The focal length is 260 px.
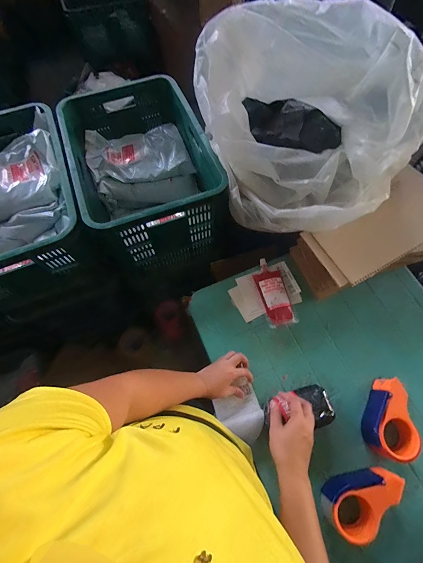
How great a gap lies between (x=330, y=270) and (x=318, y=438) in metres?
0.39

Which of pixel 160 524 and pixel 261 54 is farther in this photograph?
pixel 261 54

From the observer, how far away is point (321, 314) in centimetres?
69.0

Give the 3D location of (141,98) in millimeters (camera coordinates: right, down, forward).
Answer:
(-236, -617, 875)

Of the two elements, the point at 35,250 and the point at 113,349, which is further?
the point at 113,349

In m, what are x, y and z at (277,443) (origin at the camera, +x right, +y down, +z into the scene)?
(0.112, 0.277, 0.444)

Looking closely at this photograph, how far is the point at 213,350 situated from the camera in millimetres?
665

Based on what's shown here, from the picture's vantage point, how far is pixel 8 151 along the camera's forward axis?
807mm

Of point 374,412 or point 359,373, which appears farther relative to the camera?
point 359,373

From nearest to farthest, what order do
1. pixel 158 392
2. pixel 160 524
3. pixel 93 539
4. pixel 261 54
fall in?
pixel 93 539, pixel 160 524, pixel 158 392, pixel 261 54

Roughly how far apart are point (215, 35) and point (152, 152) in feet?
1.30

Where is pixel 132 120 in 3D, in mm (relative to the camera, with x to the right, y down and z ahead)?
(-275, -565, 911)

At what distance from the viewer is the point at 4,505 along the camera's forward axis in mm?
147

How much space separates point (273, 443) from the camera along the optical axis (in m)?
0.45

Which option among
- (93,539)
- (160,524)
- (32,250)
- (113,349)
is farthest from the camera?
(113,349)

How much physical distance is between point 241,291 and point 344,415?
38.3 centimetres

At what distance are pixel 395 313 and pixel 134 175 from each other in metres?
0.88

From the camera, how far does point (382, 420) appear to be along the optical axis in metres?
0.56

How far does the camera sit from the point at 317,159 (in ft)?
1.96

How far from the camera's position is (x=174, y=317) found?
1.06 metres

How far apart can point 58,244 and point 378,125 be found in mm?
756

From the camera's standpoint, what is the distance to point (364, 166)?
0.56m

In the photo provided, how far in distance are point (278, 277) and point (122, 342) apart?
75.1 cm
